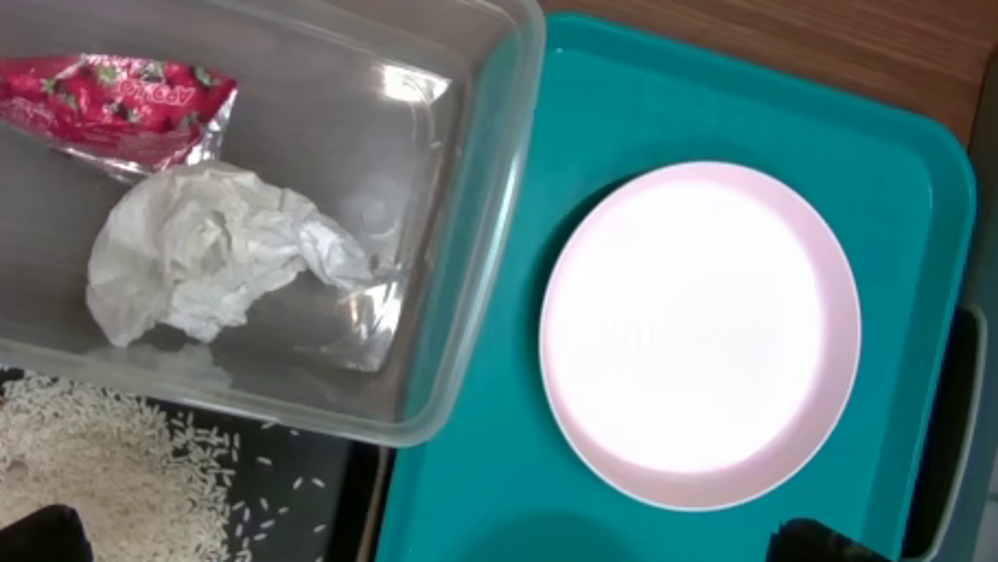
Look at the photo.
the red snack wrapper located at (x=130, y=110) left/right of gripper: left
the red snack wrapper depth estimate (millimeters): 326
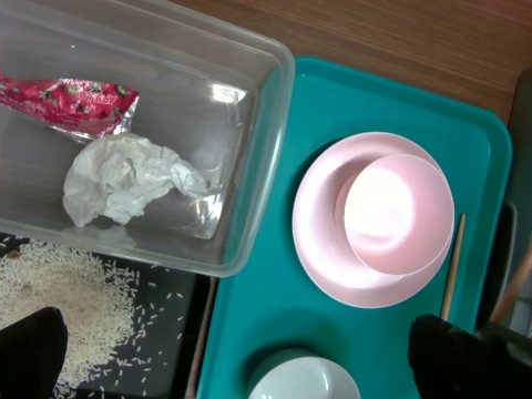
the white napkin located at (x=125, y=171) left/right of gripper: left
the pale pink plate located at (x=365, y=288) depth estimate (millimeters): 390
